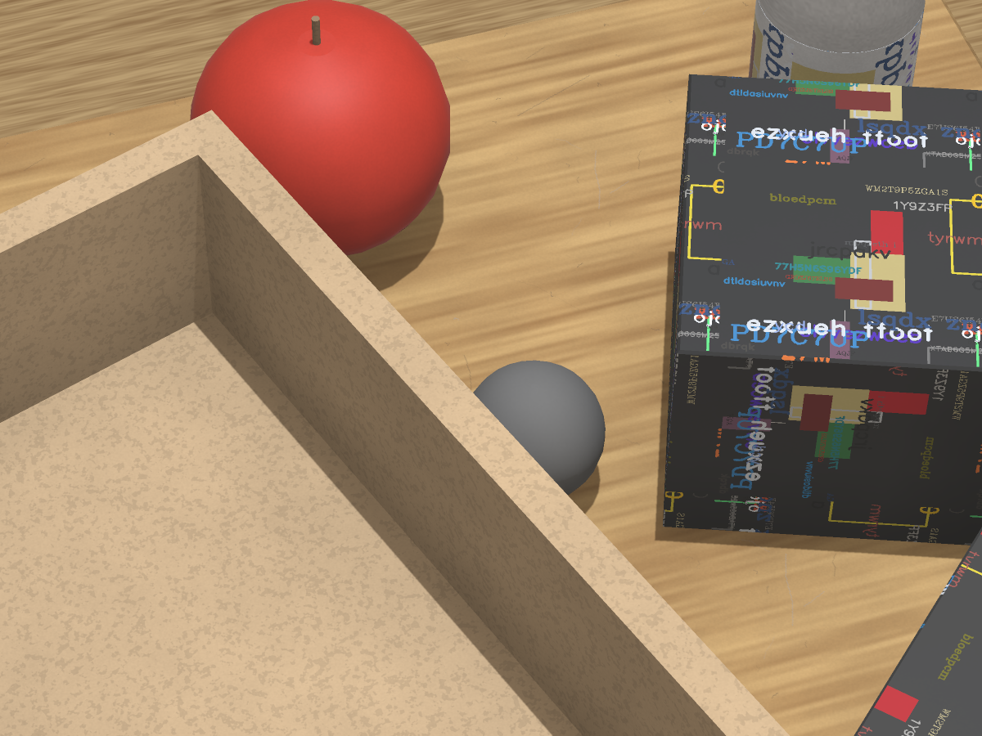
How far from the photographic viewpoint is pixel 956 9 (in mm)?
2240

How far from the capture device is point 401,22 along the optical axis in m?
2.227

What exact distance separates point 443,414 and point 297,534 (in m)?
0.085

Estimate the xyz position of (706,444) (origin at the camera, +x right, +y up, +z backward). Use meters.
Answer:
(0.062, -0.022, -0.926)

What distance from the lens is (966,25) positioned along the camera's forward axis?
7.314ft

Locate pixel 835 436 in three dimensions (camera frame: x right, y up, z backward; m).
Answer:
(0.099, -0.020, -0.919)

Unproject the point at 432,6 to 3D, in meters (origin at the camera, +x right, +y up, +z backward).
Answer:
(-0.041, 0.253, -2.238)

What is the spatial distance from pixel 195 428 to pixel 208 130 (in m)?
0.092

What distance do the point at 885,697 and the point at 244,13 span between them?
1467mm

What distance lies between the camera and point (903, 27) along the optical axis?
993mm

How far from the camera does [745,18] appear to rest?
3.603 ft

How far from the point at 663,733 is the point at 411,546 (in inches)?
4.90

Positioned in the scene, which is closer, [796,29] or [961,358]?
[961,358]

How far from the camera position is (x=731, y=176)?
0.938 metres

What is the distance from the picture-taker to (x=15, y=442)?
0.973m

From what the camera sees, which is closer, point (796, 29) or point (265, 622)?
point (265, 622)

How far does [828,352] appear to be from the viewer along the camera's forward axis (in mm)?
895

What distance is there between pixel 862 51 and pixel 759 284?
11.6 cm

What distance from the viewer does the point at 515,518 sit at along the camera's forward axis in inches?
34.41

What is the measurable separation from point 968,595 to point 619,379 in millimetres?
178
